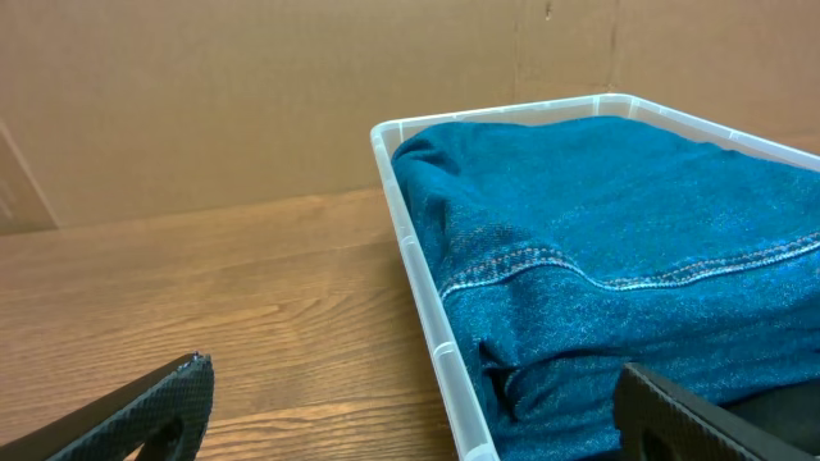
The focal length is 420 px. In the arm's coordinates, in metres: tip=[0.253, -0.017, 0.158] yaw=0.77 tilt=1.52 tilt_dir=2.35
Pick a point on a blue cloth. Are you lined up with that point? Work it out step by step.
Blue cloth: at (619, 238)
Spot straight below the gripper: below the image
Error right in the image: about 0.110 m
Error up in the image: about 0.129 m
Image right, in the arm's axes = (cos(yaw), sin(yaw)) = (cos(0.77), sin(0.77)) = (0.718, 0.696)
Image up, in the arm's axes = (-sin(yaw), cos(yaw)) = (-0.696, 0.718)
Move = error right * image right + error up * image up = 0.110 * (0.718, 0.696) + 0.129 * (-0.696, 0.718) = (-0.011, 0.169) m
New position = tip + move = (0.253, -0.017) + (-0.011, 0.169) = (0.242, 0.152) m
Distance to move = sqrt((-0.011)^2 + 0.169^2) = 0.169 m
Lined up (within 0.02 m)? 0.169 >= 0.02, so no
